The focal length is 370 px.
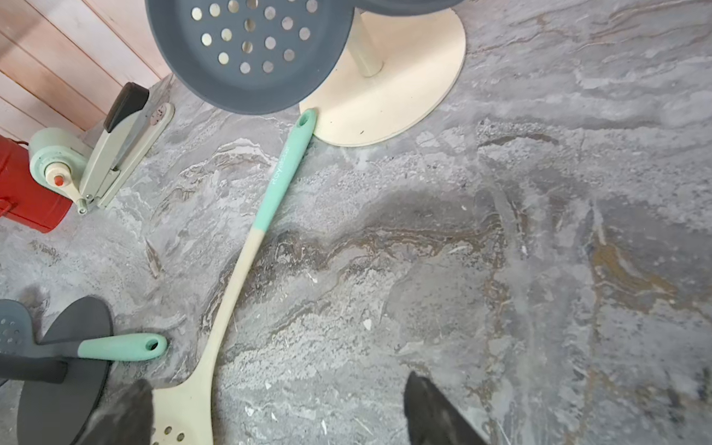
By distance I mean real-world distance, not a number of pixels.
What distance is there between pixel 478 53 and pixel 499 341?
183 millimetres

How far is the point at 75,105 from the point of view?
1.737 ft

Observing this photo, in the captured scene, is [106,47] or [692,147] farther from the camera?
[106,47]

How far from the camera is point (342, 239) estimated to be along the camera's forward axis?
0.861 ft

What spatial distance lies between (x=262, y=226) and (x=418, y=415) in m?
0.206

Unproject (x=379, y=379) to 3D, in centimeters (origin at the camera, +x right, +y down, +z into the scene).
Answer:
(1.0, 8.1, 21.8)

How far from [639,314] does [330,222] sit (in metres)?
0.166

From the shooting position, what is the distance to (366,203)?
0.266 metres

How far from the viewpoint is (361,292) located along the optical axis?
24.3 centimetres

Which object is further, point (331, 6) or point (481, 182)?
point (481, 182)

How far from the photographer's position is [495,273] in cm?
21.7

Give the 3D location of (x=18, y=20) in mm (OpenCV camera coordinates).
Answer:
(-466, -261, 409)

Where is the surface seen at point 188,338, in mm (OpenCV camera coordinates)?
(-137, 88, 286)

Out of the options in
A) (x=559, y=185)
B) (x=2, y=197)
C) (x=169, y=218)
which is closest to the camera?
(x=559, y=185)

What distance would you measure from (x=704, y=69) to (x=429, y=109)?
132 millimetres

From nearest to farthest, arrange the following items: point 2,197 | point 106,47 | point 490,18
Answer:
point 490,18, point 2,197, point 106,47

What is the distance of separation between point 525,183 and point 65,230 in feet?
1.786

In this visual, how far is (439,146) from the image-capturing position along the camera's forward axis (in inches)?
10.22

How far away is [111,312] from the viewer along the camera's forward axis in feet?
1.110

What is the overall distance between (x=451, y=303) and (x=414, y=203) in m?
0.063

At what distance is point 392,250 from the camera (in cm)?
24.5

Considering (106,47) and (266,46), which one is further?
(106,47)

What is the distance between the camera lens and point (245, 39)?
17.6 centimetres
